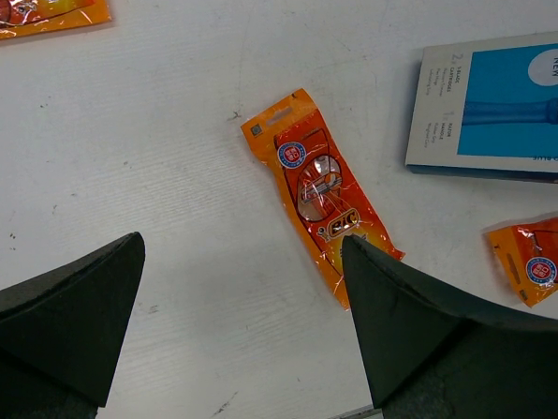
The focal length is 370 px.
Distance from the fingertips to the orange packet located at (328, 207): 0.189 m.
